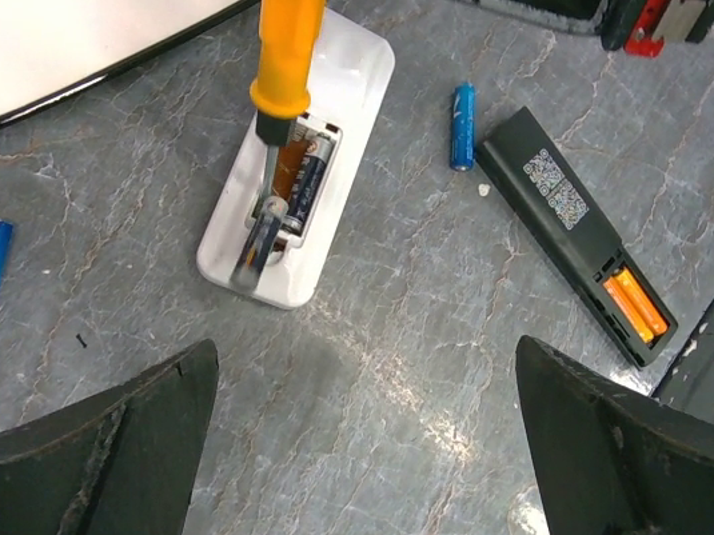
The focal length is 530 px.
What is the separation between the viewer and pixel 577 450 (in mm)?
103

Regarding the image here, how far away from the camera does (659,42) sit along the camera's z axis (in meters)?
0.109

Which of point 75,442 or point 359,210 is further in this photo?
point 359,210

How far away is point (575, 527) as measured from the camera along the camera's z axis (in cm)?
10.3

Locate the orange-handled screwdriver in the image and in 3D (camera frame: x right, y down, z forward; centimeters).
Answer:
(290, 46), at (-1.9, -6.2, 15.0)

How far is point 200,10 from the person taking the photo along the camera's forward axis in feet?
0.728

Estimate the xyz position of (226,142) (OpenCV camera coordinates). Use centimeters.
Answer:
(-5.6, -5.4, 23.0)

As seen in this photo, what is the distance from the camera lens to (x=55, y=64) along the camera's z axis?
0.198m

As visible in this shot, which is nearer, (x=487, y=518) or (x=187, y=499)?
(x=187, y=499)

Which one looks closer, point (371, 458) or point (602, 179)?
point (371, 458)

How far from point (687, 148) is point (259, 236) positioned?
0.905 feet

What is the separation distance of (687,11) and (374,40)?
0.165m

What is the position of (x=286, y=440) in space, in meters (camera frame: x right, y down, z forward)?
(-0.030, 0.073, 0.218)

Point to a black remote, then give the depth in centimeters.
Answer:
[565,206], 26.2 centimeters

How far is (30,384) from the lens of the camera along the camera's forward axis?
193 millimetres

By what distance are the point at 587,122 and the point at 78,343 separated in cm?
27.9

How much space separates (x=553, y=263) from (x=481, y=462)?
10.9 cm

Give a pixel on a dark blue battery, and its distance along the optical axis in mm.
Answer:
(308, 176), 217 mm

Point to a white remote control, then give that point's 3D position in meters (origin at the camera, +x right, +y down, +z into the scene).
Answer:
[338,79], at (-0.008, -0.083, 0.234)

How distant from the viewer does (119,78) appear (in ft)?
0.722

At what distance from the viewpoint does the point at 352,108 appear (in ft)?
0.772
